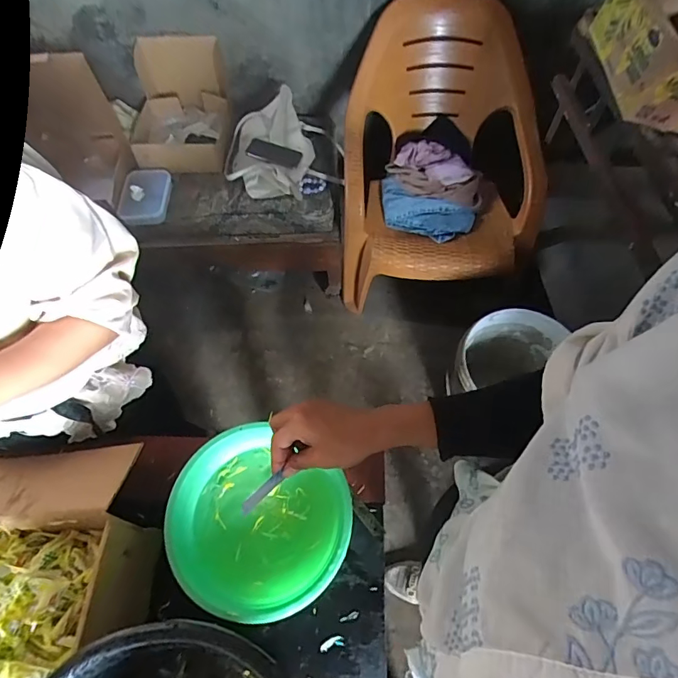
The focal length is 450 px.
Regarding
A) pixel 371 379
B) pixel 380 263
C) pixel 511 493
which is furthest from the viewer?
pixel 371 379

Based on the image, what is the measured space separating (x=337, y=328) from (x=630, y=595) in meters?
1.37

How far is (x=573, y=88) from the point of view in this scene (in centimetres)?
118.7

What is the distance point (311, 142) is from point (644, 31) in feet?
2.86

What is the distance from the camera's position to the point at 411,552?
4.098 feet

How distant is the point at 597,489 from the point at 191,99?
1570mm

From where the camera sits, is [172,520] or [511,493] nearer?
[511,493]

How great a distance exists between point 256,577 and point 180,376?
91.1 cm

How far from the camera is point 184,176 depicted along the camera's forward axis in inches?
53.27

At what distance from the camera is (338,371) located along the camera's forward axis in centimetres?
147.1

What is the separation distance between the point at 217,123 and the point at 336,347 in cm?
82.7

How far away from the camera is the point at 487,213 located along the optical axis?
4.586 ft

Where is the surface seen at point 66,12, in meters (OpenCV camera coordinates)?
(-0.743, -0.890, 1.222)

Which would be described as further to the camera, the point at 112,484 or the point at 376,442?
the point at 112,484

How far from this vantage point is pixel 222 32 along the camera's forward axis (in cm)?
130.8

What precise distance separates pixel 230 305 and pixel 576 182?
1184 mm

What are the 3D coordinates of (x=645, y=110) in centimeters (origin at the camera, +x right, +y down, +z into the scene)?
(56.3, -42.0, 82.2)

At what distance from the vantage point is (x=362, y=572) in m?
0.61

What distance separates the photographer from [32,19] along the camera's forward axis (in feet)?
4.04

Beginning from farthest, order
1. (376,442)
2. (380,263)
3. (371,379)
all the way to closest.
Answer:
(371,379) → (380,263) → (376,442)

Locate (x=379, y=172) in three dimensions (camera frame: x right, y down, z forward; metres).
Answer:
(0.129, -0.530, 1.429)

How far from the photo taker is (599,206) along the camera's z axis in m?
1.33

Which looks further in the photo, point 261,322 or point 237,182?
point 261,322
